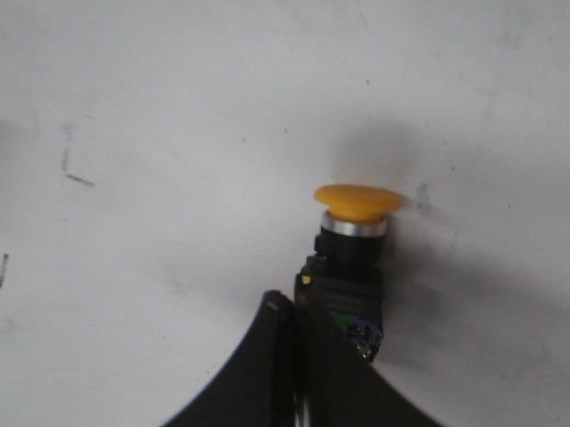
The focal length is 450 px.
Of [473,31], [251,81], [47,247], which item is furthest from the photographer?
[47,247]

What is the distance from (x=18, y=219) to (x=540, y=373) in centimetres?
27.9

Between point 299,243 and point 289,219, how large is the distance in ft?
0.044

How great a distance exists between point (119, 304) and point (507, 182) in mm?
206

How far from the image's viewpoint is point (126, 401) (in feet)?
0.848

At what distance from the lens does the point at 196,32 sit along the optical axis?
22.0 cm

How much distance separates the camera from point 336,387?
73mm

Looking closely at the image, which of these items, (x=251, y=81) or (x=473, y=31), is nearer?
(x=473, y=31)

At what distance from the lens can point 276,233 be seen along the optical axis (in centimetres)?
22.9

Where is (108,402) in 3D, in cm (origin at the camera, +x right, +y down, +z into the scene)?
(-10.0, 10.7, 26.1)

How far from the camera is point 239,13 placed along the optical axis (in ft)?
0.703

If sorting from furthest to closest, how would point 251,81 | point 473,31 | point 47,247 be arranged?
point 47,247
point 251,81
point 473,31

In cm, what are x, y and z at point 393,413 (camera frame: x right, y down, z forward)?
(1.5, 2.8, 6.5)

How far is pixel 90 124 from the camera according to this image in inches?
9.39

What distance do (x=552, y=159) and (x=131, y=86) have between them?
202mm

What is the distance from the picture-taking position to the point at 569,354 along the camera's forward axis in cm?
21.0

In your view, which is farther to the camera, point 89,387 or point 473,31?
point 89,387

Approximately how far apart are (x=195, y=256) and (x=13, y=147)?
0.388 ft

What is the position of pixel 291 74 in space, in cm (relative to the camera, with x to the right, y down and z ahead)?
(0.3, -6.6, 21.5)

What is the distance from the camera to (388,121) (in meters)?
0.210

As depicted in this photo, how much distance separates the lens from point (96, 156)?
241 millimetres

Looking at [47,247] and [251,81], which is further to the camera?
[47,247]

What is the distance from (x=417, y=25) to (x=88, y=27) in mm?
162
